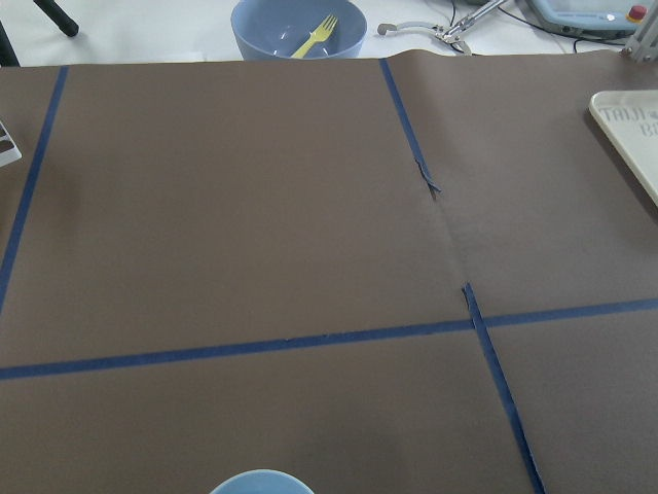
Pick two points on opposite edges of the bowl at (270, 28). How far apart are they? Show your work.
Real size: about 19.2 cm
Opposite edges: (232, 29), (366, 29)
Apparent size = 366 - 232 = 134 px
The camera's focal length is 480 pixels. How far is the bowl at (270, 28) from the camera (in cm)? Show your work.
Depth = focal length * real size / apparent size = 480 * 19.2 / 134 = 68.8 cm
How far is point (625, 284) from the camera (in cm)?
45.1
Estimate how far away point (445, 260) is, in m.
0.452
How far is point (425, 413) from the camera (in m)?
0.367
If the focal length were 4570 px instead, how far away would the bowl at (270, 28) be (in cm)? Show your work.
Depth = focal length * real size / apparent size = 4570 * 19.2 / 134 = 654.8 cm
